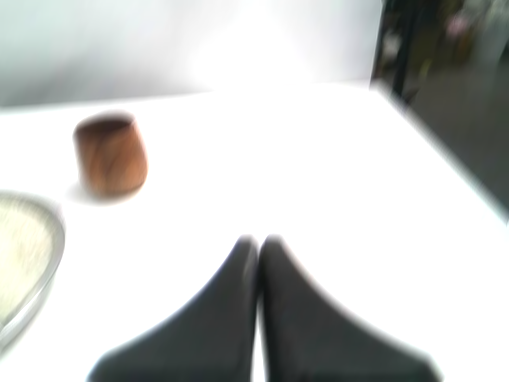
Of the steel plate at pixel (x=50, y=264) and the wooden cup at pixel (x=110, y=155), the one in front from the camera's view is the steel plate.
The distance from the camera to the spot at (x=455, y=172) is 0.465m.
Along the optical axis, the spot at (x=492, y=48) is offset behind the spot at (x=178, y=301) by 2.052m.
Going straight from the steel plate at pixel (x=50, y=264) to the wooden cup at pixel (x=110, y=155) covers 0.128m.
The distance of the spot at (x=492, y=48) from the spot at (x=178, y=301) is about 2.687m.
